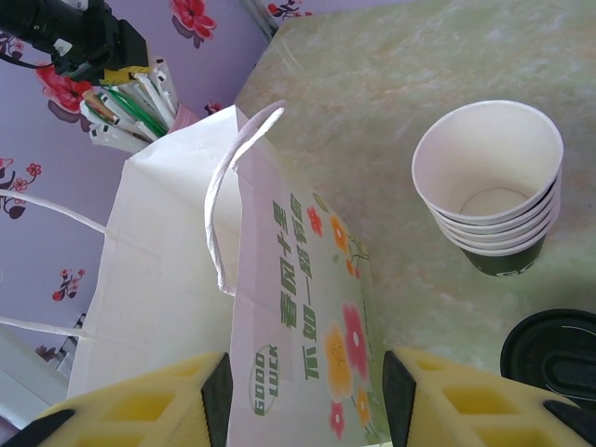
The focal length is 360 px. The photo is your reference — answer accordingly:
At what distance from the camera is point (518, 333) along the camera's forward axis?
10.57 inches

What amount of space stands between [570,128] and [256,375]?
41.5 centimetres

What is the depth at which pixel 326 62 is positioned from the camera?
0.649 metres

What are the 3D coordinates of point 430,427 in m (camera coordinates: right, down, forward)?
(0.022, 0.035, 0.061)

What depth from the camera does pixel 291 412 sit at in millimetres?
191

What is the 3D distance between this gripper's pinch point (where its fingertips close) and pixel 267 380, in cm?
9.6

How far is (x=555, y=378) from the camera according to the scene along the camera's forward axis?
0.239m

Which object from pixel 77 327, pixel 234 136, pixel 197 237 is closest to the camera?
pixel 234 136

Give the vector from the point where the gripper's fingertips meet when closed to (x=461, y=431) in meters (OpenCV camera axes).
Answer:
(0.023, -0.004, -0.037)

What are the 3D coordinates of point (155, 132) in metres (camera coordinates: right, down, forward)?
(-0.205, -0.129, 0.509)

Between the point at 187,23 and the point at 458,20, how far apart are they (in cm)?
49.7

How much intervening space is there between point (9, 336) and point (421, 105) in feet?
1.815

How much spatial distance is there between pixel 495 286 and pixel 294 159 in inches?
13.63

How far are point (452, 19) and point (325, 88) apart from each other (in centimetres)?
21.5

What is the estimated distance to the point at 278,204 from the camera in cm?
25.3

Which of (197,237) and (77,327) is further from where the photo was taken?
(77,327)

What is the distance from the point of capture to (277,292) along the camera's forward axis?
0.213m

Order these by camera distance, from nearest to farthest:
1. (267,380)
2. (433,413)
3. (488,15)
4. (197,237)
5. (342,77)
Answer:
1. (433,413)
2. (267,380)
3. (197,237)
4. (488,15)
5. (342,77)

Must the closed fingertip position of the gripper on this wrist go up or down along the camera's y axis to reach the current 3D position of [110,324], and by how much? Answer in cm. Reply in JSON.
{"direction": "down", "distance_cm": 3.0}

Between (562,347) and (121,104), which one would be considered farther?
(121,104)

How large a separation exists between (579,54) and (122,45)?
537 millimetres

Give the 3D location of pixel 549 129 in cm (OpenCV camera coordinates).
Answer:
(15.0, -5.7, 21.6)

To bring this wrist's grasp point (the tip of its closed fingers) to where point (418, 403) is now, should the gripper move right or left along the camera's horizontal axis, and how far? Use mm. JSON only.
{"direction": "right", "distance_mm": 20}

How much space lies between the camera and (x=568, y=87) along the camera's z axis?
15.90 inches

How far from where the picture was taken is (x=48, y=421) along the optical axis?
61mm

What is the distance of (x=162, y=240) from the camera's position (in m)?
0.300

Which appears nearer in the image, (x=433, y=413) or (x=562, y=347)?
(x=433, y=413)
